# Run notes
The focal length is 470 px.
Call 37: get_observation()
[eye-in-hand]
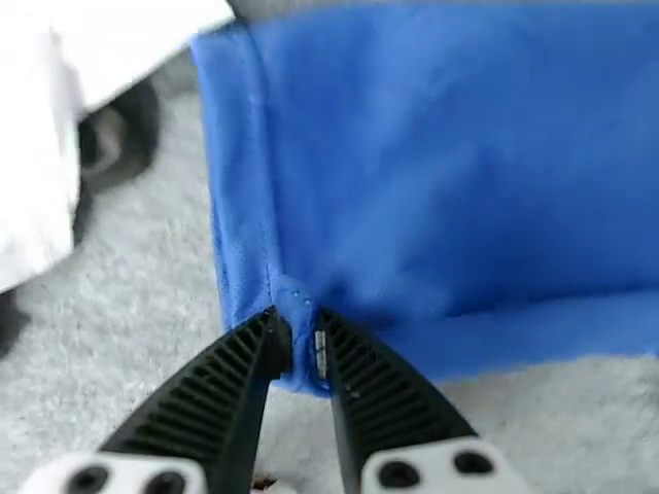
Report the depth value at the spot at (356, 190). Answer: 169 millimeters
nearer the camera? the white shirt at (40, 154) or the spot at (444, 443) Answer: the spot at (444, 443)
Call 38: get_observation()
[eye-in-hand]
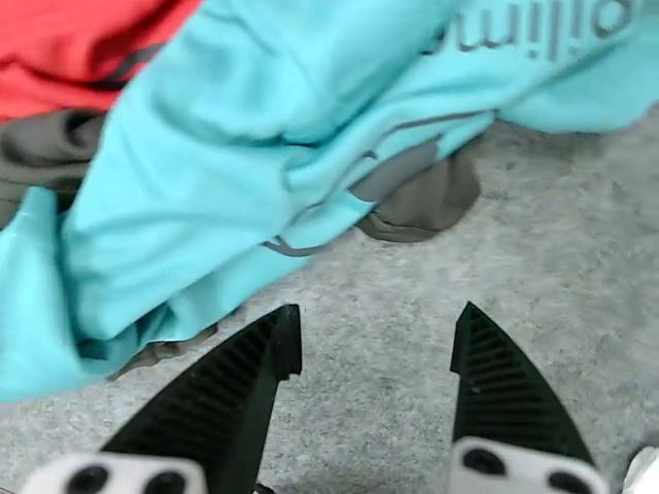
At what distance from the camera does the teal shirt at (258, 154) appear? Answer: 147 millimeters
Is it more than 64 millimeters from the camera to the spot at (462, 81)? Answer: yep
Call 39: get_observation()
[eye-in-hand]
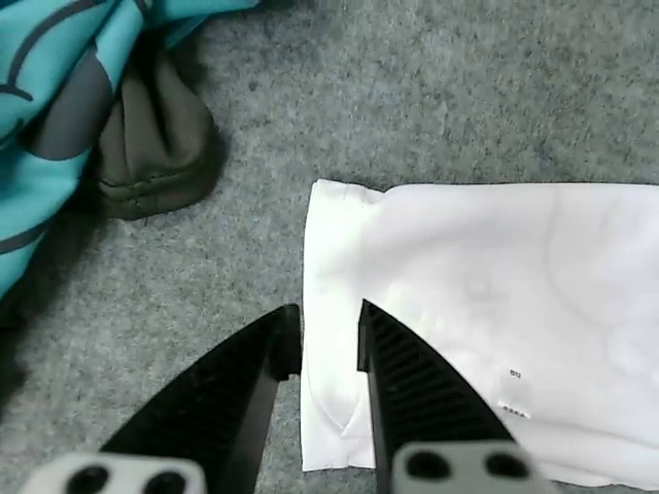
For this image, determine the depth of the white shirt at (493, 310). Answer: 195 millimeters
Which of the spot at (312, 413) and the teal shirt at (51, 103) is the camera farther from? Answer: the spot at (312, 413)
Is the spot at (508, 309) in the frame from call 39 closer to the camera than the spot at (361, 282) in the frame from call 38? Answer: yep
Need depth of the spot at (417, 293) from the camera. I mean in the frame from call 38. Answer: 233 millimeters
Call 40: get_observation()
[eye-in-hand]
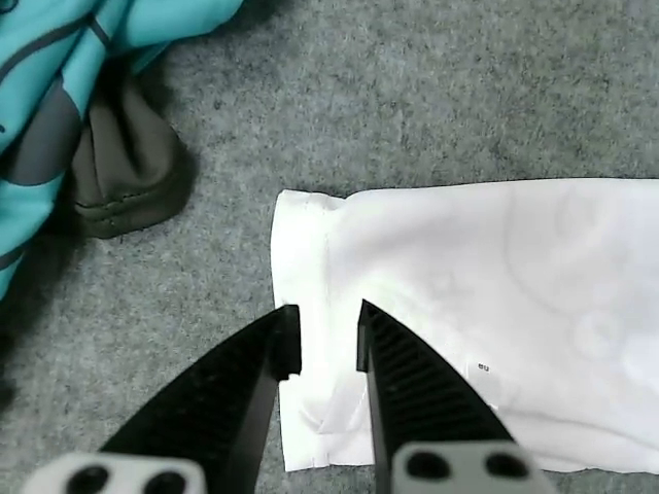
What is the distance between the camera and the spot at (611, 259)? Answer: 204 millimeters
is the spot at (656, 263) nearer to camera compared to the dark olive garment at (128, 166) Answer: nope
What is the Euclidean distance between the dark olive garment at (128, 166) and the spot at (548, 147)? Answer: 171 millimeters
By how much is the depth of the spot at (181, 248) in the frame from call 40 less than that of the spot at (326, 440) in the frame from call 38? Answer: 71 millimeters
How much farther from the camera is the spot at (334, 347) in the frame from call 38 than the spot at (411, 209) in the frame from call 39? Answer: 59 millimeters
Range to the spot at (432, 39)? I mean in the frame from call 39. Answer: 186 millimeters
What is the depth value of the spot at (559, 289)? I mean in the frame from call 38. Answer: 232 millimeters
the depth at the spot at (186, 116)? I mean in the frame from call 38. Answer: 143 millimeters
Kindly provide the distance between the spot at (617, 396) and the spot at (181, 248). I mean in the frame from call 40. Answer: 201 millimeters
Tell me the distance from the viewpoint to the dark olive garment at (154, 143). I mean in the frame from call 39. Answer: 162 millimeters
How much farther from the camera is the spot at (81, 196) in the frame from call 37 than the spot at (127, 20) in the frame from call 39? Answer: 46 millimeters
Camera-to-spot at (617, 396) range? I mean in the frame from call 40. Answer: 207 millimeters
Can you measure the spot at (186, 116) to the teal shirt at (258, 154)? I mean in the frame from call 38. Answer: 24 millimeters
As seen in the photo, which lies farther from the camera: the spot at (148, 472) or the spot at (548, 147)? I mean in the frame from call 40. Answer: the spot at (548, 147)
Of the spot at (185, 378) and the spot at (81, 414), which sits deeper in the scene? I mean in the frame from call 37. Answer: the spot at (81, 414)
